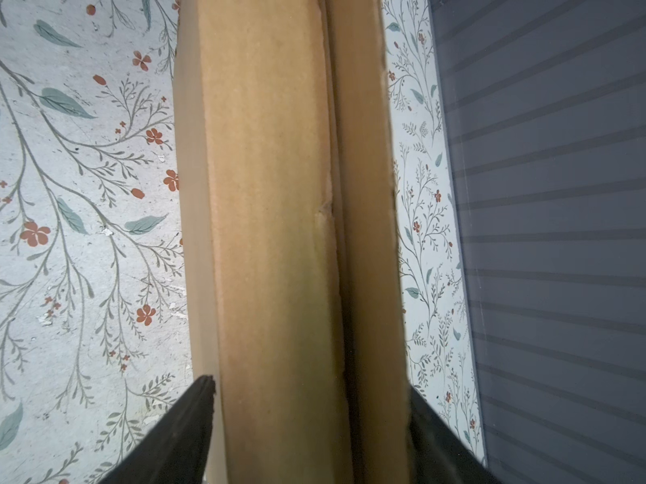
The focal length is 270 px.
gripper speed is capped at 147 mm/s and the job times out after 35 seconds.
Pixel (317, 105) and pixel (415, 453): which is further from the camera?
pixel (317, 105)
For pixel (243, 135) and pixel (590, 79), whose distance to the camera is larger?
pixel (590, 79)
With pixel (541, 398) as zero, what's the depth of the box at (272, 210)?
-38.0 cm
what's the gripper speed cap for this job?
the gripper speed is capped at 147 mm/s.
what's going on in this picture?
a brown cardboard piece or box sits between two dark gripper fingers, over a pale surface patterned with leaves and reddish flowers, with a dark grey ribbed surface off to the right.
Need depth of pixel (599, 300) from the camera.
40.0 cm
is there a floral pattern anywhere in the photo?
yes, there is
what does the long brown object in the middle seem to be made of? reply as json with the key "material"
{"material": "cardboard"}
